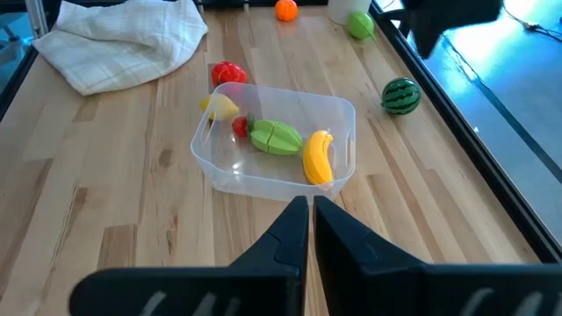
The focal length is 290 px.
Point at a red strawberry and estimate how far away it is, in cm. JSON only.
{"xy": [241, 122], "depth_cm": 45.0}
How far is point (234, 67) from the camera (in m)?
0.491
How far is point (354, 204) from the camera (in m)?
0.401
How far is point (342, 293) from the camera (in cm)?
7.0
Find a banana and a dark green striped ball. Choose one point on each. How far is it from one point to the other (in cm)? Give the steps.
Banana: pixel (314, 153), depth ~ 40.5 cm
Dark green striped ball: pixel (400, 92), depth ~ 47.8 cm
Gap in the image plane ~ 18.4 cm
Depth gap = 47.8 - 40.5 = 7.3 cm
Straight-line distance = sqrt(gap in the image plane**2 + depth gap**2) = sqrt(18.4**2 + 7.3**2) = 19.8 cm
